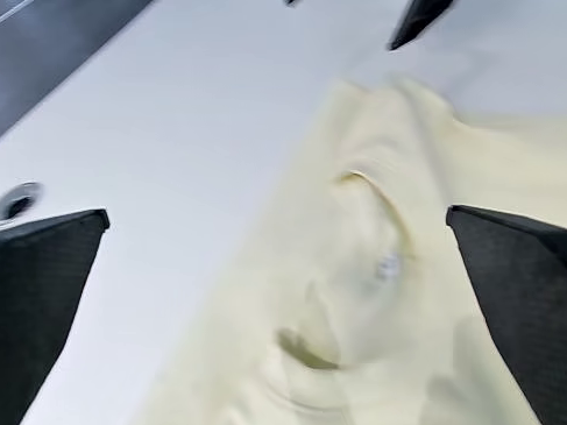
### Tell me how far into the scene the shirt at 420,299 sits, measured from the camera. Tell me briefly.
8.2in from the camera.

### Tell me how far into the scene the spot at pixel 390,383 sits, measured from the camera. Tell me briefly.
7.3in from the camera.

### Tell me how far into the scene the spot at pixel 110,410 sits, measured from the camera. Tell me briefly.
8.5in from the camera.

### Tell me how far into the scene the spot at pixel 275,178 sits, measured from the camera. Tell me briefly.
12.3in from the camera.

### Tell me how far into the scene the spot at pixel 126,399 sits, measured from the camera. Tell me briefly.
8.5in from the camera.

